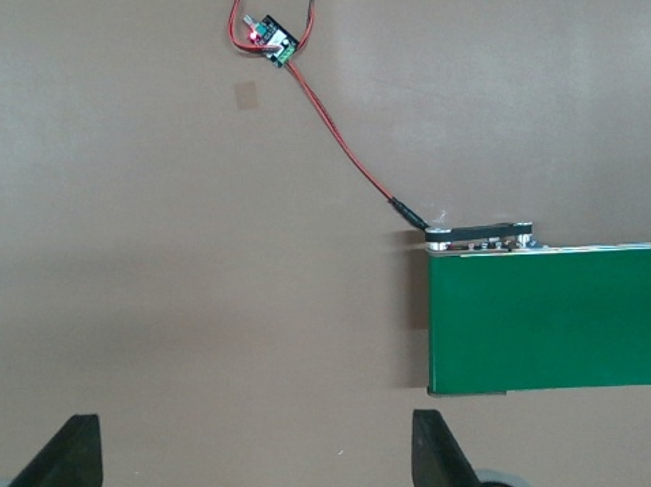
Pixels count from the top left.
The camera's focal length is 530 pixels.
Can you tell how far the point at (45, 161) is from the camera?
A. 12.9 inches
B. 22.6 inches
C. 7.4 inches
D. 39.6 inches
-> B
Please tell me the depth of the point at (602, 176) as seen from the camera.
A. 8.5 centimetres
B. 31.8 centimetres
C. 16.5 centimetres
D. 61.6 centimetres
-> D
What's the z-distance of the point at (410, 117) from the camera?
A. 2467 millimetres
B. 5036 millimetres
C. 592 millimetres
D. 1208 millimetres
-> C
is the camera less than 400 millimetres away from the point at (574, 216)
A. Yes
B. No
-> B
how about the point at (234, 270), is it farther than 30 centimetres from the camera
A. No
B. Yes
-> B
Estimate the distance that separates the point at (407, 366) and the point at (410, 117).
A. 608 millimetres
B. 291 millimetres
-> B
